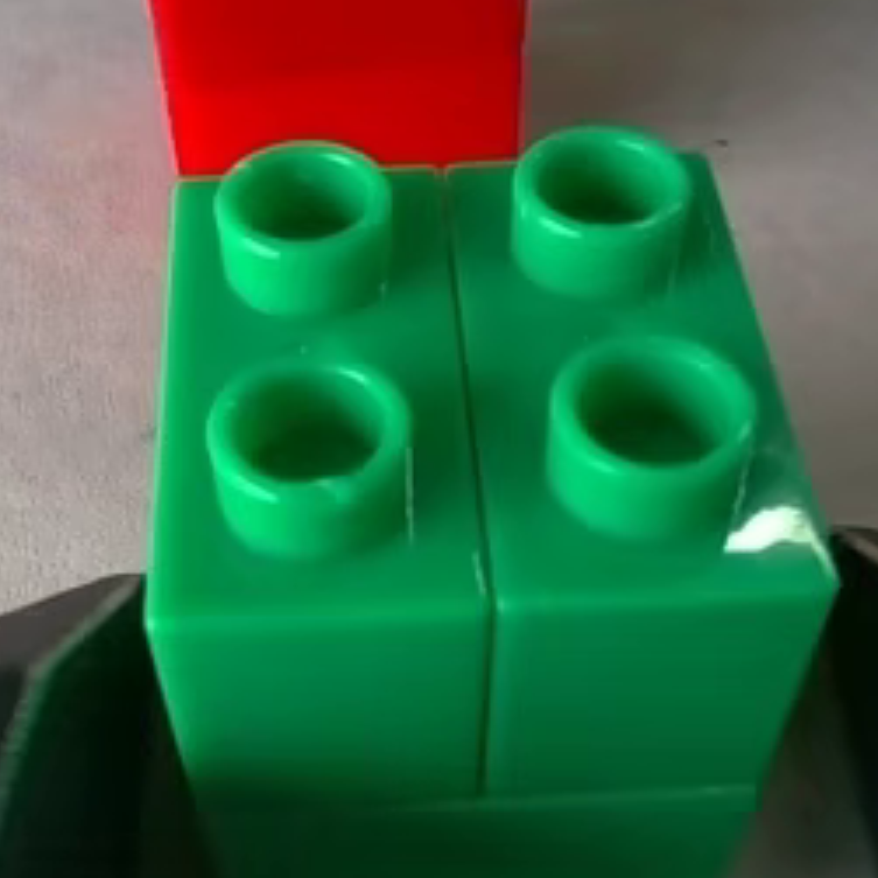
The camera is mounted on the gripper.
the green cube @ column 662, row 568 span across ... 0.7 in.
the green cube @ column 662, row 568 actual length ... 1.5 in.
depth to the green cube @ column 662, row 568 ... 2.7 in.
